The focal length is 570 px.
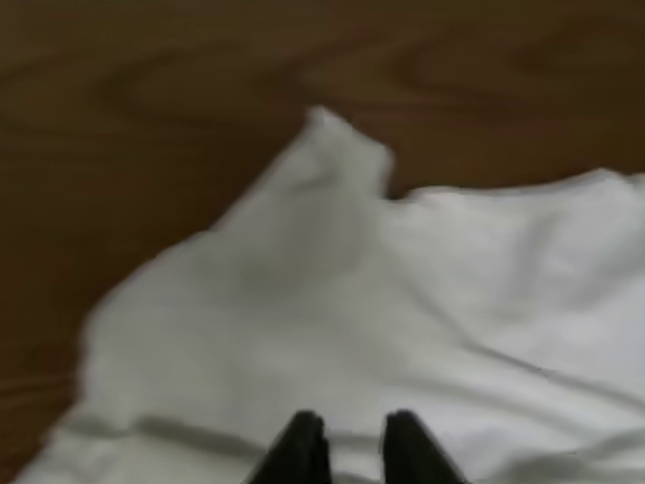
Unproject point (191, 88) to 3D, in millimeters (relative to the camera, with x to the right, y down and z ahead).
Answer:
(-88, -104, 390)

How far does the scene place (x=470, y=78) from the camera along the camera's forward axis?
1.363ft

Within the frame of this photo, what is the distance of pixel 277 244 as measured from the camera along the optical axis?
32.7cm

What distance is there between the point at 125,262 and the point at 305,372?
12.3 cm

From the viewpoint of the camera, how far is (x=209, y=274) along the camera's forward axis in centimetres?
31.5

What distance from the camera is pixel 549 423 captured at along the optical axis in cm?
31.0

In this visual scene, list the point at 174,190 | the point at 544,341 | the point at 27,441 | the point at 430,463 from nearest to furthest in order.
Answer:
1. the point at 430,463
2. the point at 27,441
3. the point at 544,341
4. the point at 174,190

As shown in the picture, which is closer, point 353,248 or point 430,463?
point 430,463

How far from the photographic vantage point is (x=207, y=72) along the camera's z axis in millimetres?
397

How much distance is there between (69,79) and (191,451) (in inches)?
10.04

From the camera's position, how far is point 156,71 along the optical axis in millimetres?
394

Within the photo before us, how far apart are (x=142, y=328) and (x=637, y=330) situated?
0.936 feet

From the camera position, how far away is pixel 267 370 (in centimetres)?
30.1

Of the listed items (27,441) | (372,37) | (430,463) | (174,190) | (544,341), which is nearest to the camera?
(430,463)

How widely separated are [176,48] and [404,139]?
17.2 cm

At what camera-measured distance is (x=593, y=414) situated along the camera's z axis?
0.31m

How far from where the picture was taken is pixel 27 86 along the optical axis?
380 millimetres

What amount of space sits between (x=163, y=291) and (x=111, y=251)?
5.4 centimetres

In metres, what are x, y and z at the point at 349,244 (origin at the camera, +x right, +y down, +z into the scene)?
(0.016, 0.001, 0.321)

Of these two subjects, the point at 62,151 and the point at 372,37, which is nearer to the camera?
the point at 62,151

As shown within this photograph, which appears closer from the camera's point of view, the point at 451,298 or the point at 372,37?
the point at 451,298

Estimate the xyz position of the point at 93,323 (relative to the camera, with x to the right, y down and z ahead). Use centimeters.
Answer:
(-11.7, 4.2, 30.0)

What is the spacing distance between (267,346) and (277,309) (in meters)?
0.02
